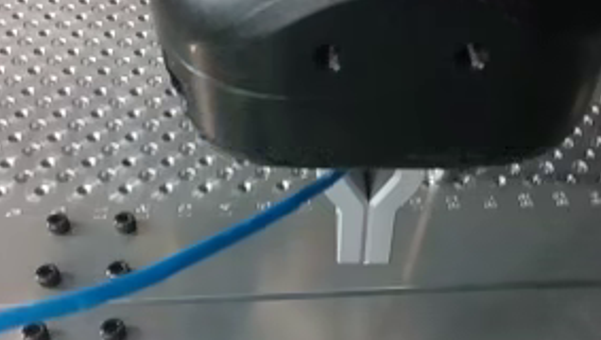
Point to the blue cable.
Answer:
(69,298)

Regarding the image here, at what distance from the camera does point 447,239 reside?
32.0 centimetres

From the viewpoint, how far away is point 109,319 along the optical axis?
26.8 centimetres

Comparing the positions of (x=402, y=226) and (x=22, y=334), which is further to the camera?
(x=402, y=226)

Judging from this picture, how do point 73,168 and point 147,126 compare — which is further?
point 147,126

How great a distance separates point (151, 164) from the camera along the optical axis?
344 mm

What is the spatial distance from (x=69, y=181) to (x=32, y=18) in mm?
158

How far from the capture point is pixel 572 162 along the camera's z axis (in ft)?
1.209

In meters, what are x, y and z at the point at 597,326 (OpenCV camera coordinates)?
(0.135, 0.071, 0.287)

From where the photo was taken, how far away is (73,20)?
437 mm

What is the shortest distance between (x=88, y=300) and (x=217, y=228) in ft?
0.227

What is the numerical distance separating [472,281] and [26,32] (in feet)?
1.031

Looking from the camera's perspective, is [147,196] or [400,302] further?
[147,196]

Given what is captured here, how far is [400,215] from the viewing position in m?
0.331

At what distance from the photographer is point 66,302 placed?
0.275 m

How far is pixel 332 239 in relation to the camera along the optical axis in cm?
31.5

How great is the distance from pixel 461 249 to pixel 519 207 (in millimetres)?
48

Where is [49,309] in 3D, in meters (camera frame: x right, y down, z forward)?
(-0.106, 0.059, 0.273)
